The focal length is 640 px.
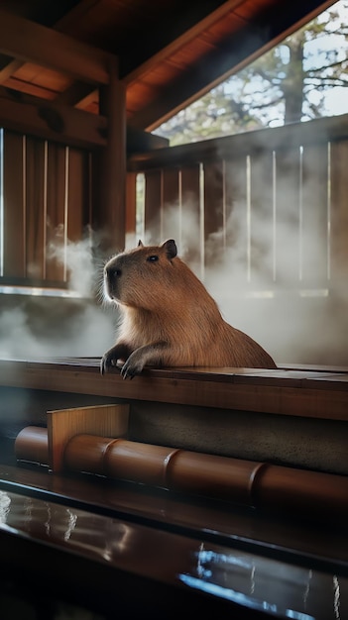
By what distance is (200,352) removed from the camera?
2598 millimetres

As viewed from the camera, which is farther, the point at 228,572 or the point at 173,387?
the point at 173,387

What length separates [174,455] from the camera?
7.06ft

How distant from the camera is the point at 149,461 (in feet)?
7.17

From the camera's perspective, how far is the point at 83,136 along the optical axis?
521 cm

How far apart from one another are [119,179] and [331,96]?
2084 millimetres

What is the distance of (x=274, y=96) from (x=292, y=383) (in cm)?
560

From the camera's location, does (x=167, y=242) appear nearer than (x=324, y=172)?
Yes

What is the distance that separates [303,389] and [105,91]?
4.05 m

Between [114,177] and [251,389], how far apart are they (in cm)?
368

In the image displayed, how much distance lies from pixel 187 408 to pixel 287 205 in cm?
298

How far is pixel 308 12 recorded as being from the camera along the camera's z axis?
500cm

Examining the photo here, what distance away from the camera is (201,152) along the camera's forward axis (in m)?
5.38

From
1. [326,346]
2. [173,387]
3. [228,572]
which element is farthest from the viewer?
[326,346]

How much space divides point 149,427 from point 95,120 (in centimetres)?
349

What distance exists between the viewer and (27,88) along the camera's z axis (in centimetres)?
532

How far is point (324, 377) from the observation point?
2119 mm

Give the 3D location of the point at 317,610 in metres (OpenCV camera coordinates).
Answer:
(0.28, 0.59, 1.25)

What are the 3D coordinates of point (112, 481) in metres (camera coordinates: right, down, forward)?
(-0.22, 0.61, 2.29)

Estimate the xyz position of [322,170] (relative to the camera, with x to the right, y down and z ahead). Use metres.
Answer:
(1.11, -1.04, 4.81)

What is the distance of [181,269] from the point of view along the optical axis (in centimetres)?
265

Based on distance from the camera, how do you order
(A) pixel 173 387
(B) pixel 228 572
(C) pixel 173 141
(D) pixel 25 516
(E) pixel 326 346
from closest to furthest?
(B) pixel 228 572 → (D) pixel 25 516 → (A) pixel 173 387 → (E) pixel 326 346 → (C) pixel 173 141

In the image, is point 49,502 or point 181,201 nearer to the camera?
point 49,502
